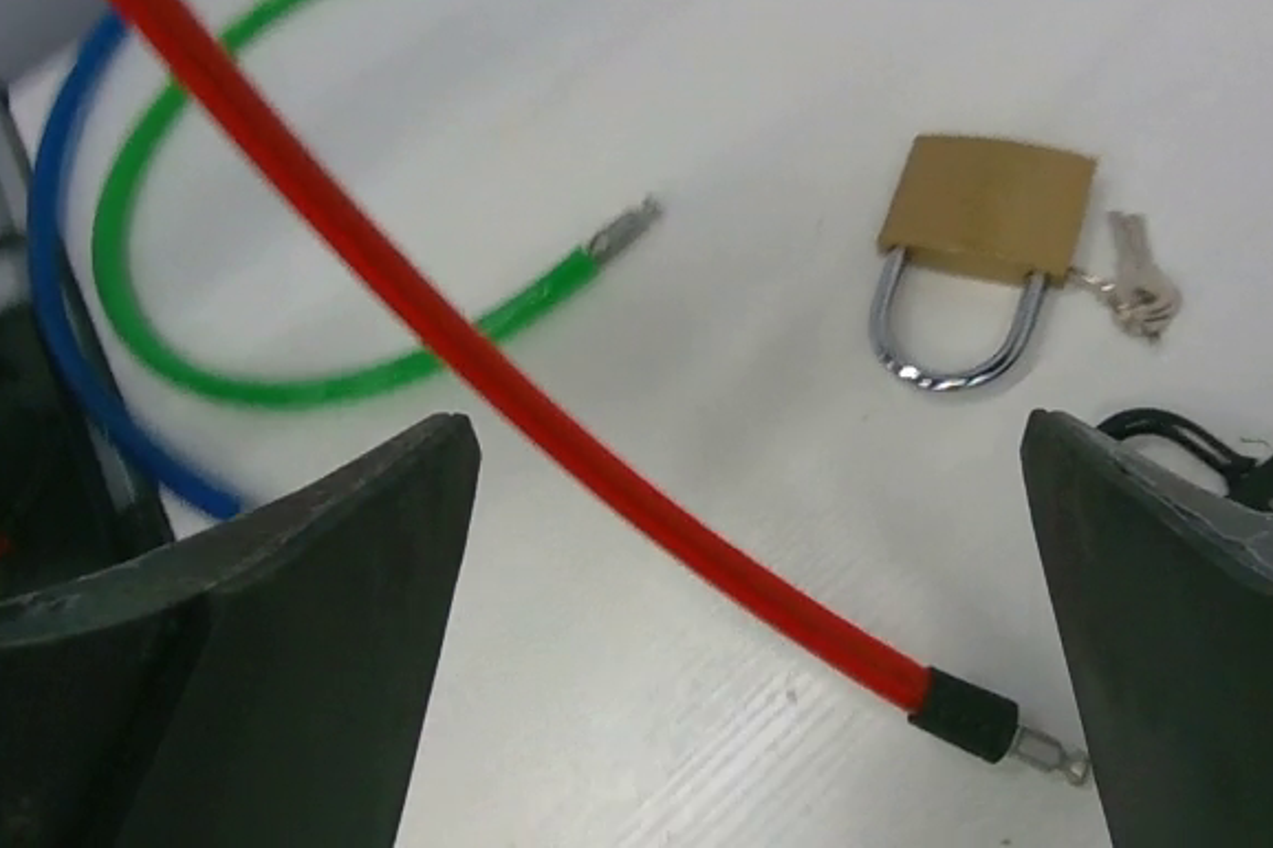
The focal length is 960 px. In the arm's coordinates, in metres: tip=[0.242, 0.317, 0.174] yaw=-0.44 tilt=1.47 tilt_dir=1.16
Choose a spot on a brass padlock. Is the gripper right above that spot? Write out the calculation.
Brass padlock: pixel (987, 210)
Spot straight below the gripper: (881, 641)
Error right in the picture ≈ 0.047 m
Error up in the picture ≈ 0.147 m
Picture right, in the arm's axes = (cos(yaw), sin(yaw)) = (cos(-0.44), sin(-0.44)) = (0.905, -0.426)
Picture up, in the arm's axes = (-sin(yaw), cos(yaw)) = (0.426, 0.905)
Move = error right · picture right + error up · picture up = 0.047 · (0.905, -0.426) + 0.147 · (0.426, 0.905) = (0.105, 0.113) m
Goal = tip + move = (0.242, 0.317) + (0.105, 0.113) = (0.347, 0.430) m
Distance to move = √(0.105² + 0.113²) = 0.154 m
Lined up (within 0.02 m)? 0.154 ≥ 0.02, so no
